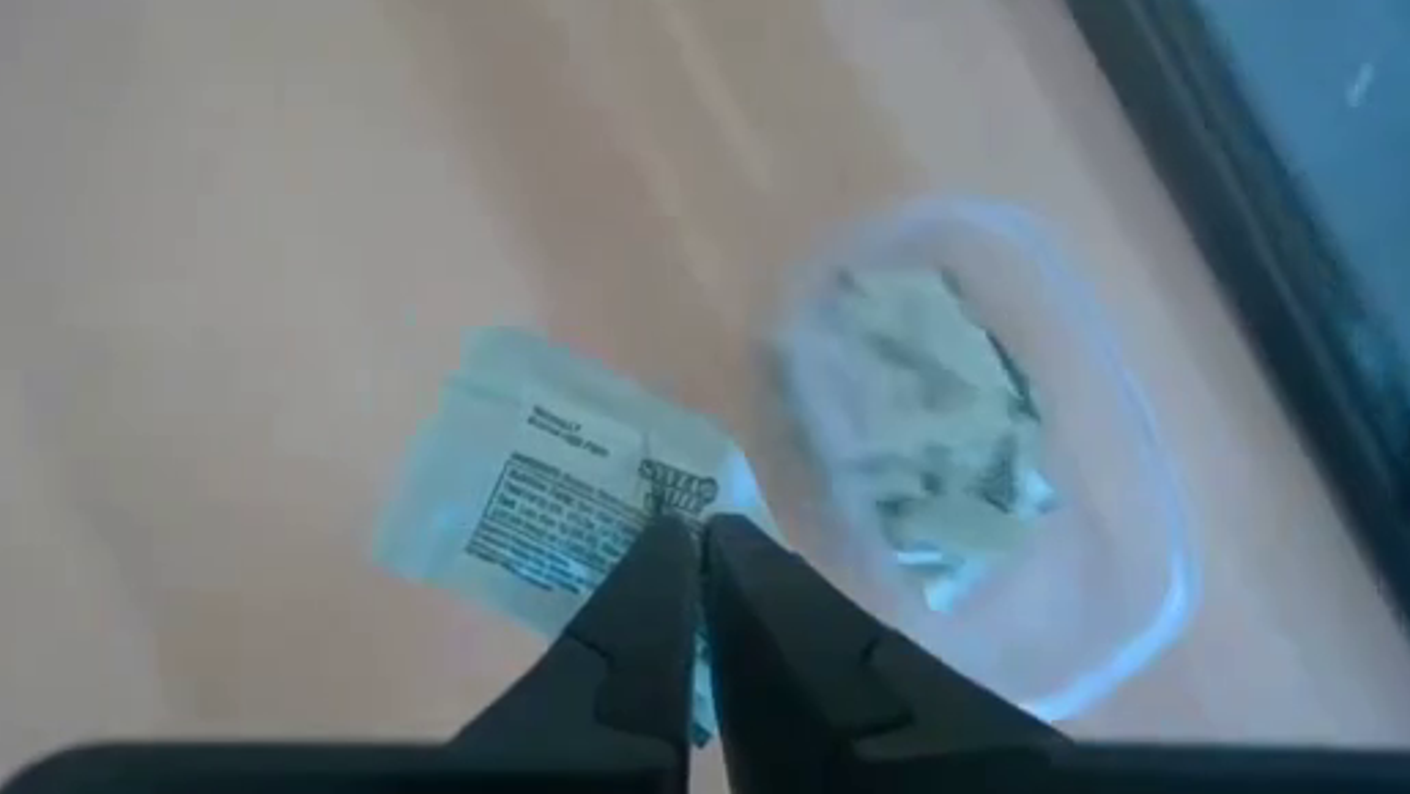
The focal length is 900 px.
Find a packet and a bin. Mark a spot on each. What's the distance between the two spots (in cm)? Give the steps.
Packet: pixel (535, 491), depth ≈ 10.2 cm
Bin: pixel (1085, 576), depth ≈ 29.7 cm
Difference across the image ≈ 17.6 cm
Depth difference = 29.7 − 10.2 = 19.5 cm
Distance = √(difference across the image² + depth difference²) = √(17.6² + 19.5²) = 26.3 cm
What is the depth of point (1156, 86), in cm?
32.9
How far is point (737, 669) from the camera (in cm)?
8.1
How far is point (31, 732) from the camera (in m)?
0.21
